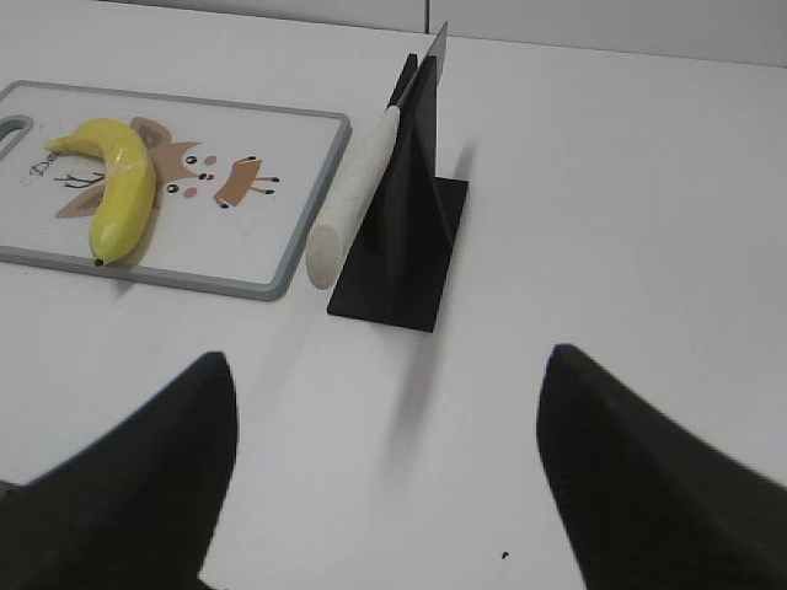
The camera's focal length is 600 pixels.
The board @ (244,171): still ahead of the fingertips after they advance 630 mm in the direction they face?
No
Robot, how far are your fingertips from the knife handle? In mm, please. No need to be exact.
About 173 mm
For this image, determine the depth of the black stand @ (391,279). In mm, please. No need to be exact.
About 393 mm
